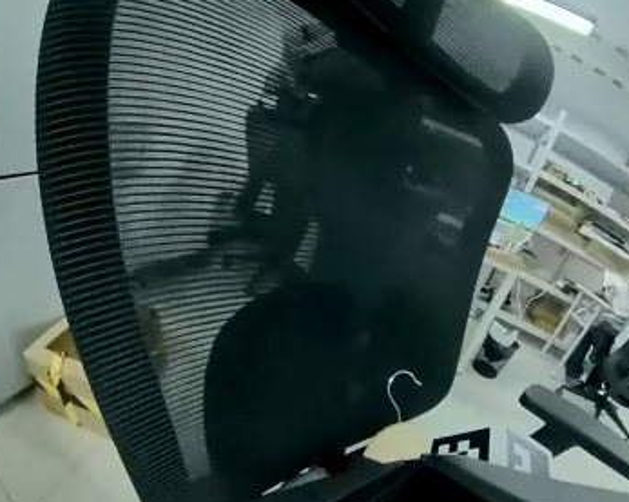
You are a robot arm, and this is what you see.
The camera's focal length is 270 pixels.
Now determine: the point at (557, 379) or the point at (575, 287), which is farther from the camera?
the point at (575, 287)
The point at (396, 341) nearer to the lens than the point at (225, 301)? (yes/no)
no
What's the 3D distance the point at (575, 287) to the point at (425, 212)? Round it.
~92 in
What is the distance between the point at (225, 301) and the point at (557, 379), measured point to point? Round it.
~91 in
